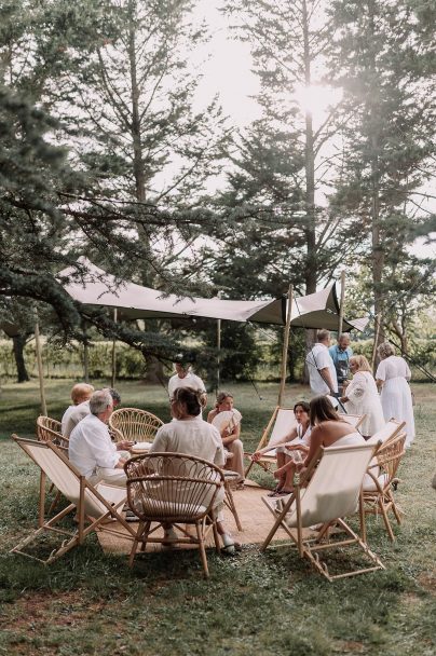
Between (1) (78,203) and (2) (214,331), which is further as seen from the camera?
(2) (214,331)

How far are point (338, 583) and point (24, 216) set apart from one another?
3.08 m

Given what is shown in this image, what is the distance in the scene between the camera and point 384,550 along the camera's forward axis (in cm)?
466

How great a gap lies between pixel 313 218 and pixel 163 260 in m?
1.09

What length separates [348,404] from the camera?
7483mm

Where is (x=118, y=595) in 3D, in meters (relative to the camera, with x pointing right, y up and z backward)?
(-0.57, -1.53, -3.91)

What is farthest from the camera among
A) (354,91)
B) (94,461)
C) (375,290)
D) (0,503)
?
(354,91)

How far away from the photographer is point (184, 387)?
4.43m

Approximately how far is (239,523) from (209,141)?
16.3 meters

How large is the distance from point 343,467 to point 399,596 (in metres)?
0.77

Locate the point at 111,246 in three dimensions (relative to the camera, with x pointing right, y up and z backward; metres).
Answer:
(-0.70, 0.53, -4.47)

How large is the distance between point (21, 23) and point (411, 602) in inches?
395

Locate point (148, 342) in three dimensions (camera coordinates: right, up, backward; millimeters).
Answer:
(-365, -76, -3582)

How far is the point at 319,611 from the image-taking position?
11.9 ft

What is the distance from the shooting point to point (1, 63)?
134 inches

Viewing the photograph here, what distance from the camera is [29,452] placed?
4539 mm

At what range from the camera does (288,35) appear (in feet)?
68.5

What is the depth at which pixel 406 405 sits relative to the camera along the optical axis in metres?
8.51

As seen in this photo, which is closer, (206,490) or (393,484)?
(206,490)

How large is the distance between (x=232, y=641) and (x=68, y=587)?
118cm

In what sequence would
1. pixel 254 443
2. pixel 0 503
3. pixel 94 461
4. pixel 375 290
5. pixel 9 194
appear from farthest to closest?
pixel 375 290 → pixel 254 443 → pixel 0 503 → pixel 94 461 → pixel 9 194

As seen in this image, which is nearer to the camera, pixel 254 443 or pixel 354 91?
pixel 254 443

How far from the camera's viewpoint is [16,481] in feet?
22.9
